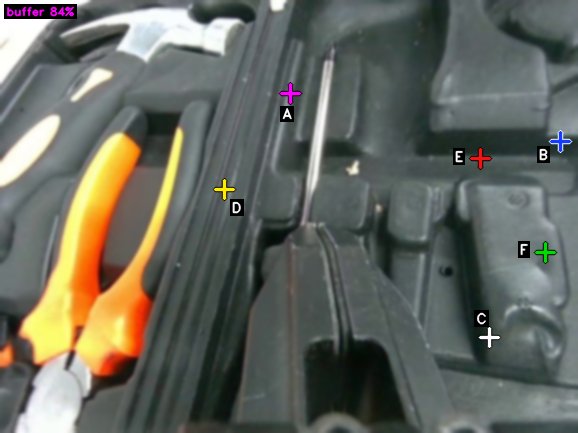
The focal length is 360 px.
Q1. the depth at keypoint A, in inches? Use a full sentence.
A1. The camera is separated from keypoint A by 5.3 in.

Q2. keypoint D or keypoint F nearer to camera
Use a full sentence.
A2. From the camera's viewpoint, the closer of keypoint D and keypoint F is keypoint F.

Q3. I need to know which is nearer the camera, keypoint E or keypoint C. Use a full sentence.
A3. Between keypoint E and keypoint C, the lens is nearest to keypoint C.

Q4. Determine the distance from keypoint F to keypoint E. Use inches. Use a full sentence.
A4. The distance from keypoint F to keypoint E is 1.7 in.

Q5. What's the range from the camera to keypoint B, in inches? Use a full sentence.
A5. Relative to the camera, keypoint B sits at a depth of 4.3 in.

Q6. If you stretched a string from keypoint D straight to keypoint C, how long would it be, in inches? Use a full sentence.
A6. In the real scene, keypoint D and keypoint C are separated by 3.3 in, point to point.

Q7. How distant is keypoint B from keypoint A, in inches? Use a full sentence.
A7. Taking depth into account, keypoint A and keypoint B are 3.5 in apart.

